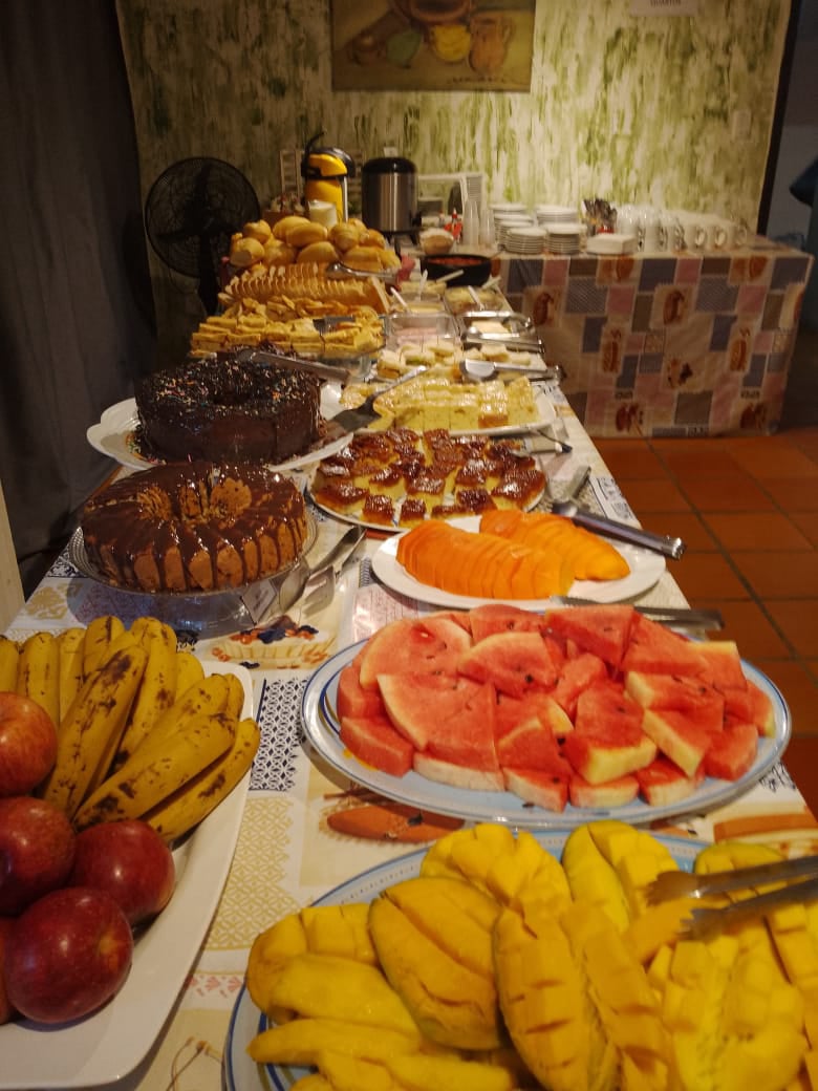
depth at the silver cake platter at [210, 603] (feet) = 4.1
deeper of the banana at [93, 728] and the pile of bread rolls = pile of bread rolls
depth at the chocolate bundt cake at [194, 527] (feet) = 4.0
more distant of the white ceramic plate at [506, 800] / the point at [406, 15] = point at [406, 15]
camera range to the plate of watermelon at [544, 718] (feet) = 3.3
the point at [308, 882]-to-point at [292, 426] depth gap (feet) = 1.9
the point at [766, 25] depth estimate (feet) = 12.1
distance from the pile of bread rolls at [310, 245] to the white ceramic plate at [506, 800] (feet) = 6.5
